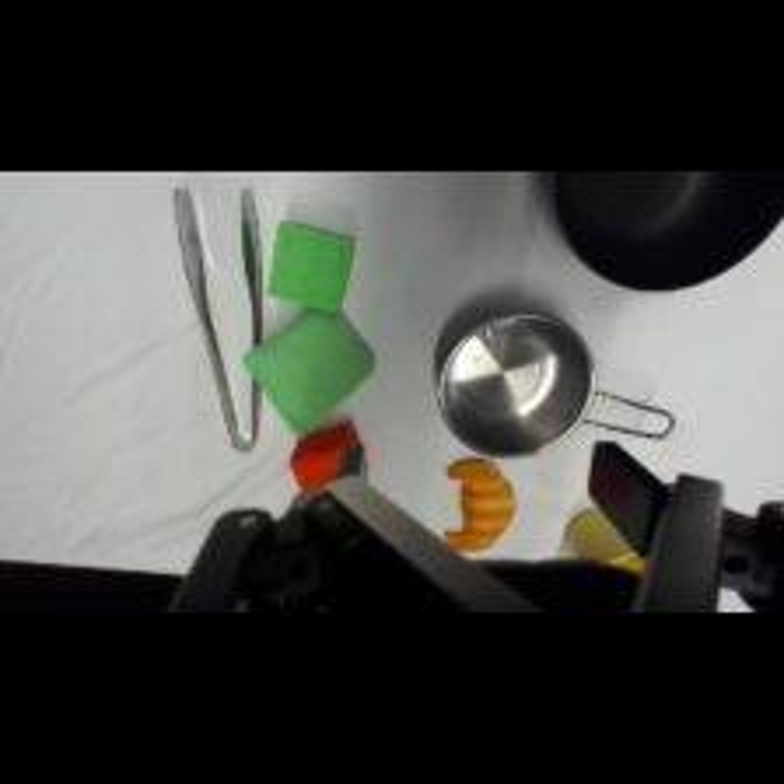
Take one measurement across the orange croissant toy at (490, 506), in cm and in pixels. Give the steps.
True size: about 5.3 cm
Opposite edges: (461, 505), (514, 507)
Size in the image = sqrt((514 - 461)^2 + (507 - 505)^2) = 53 px
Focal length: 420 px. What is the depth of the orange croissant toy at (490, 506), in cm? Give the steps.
Depth = focal length * true size / size in the image = 420 * 5.3 / 53 = 42.0 cm
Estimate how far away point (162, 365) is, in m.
0.40
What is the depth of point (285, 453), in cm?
43.1
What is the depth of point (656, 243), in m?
0.36
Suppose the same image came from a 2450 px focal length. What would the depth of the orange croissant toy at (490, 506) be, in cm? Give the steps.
Depth = focal length * true size / size in the image = 2450 * 5.3 / 53 = 245.0 cm
